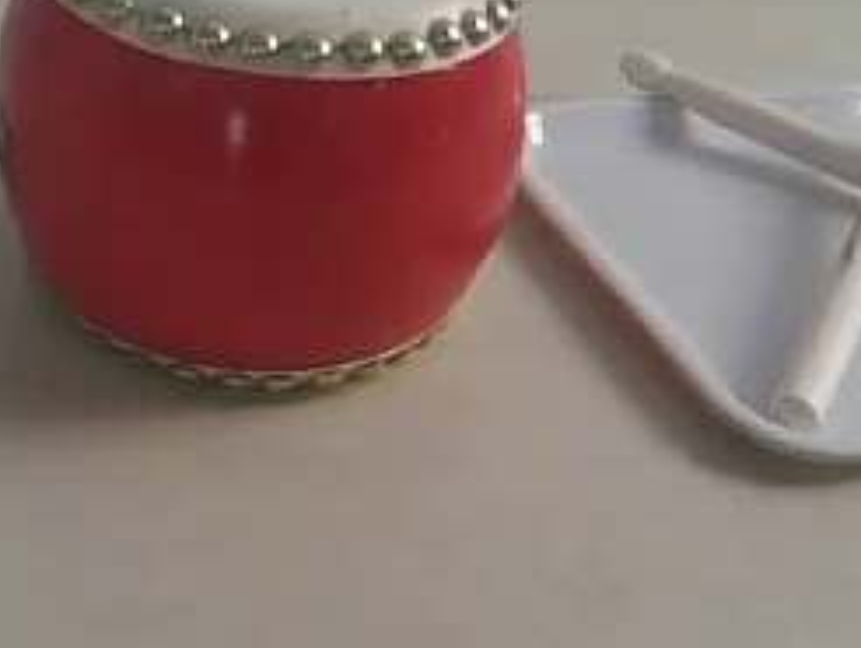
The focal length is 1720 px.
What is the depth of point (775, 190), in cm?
57.3
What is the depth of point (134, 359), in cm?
44.8
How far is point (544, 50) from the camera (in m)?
0.650
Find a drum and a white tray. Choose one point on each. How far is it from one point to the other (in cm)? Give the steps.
Drum: at (253, 138), depth ≈ 39.1 cm
White tray: at (705, 232), depth ≈ 54.4 cm
Difference in the image plane ≈ 12.9 cm
Depth difference = 54.4 - 39.1 = 15.3 cm
Total distance = sqrt(difference in the image plane^2 + depth difference^2) = sqrt(12.9^2 + 15.3^2) = 20.0 cm
